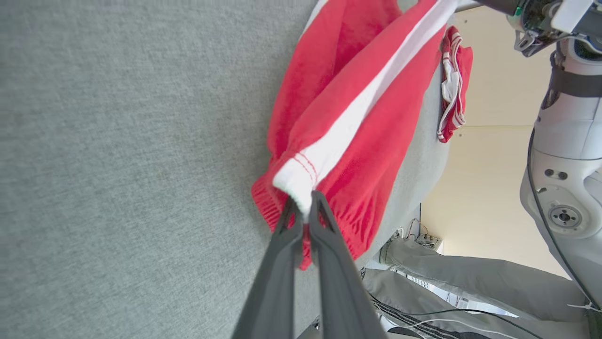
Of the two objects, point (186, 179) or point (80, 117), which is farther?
point (186, 179)

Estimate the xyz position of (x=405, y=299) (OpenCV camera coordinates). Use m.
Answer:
(0.280, 0.362, 0.587)

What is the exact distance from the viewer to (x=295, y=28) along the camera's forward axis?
0.547ft

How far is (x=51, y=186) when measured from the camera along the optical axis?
0.308ft

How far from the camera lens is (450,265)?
62.0 cm

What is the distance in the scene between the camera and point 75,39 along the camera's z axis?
0.308 ft

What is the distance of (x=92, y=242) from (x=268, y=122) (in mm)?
113

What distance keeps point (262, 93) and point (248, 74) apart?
15mm

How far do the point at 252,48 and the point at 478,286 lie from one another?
0.73 metres

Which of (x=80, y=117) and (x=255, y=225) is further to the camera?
(x=255, y=225)

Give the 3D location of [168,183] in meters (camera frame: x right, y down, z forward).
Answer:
(-0.070, 0.012, 0.123)

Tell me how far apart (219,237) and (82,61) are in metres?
0.11

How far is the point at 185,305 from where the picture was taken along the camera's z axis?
0.14 meters

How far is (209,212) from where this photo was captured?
0.457 feet

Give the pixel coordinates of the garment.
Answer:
[357,117]

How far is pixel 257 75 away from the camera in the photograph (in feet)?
0.49

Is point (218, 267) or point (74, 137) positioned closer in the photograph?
point (74, 137)

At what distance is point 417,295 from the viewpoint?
0.58 metres
